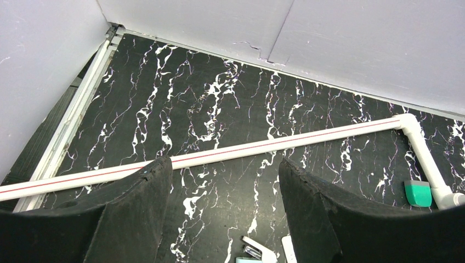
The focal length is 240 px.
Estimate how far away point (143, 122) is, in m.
0.490
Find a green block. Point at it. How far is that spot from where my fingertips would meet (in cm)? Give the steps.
Where the fingertips would meet: at (224, 162), depth ≈ 14.9 cm
Green block: at (417, 187), depth ≈ 48.9 cm
Ahead = object depth - fingertip depth = 48.9 - 14.9 = 34.0 cm
Right of the fingertips ≈ 39.8 cm
Down from the fingertips ≈ 9.5 cm
Distance = sqrt(ahead^2 + right^2 + down^2) = sqrt(34.0^2 + 39.8^2 + 9.5^2) = 53.2 cm
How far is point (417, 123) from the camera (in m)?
0.535
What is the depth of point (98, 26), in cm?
55.1
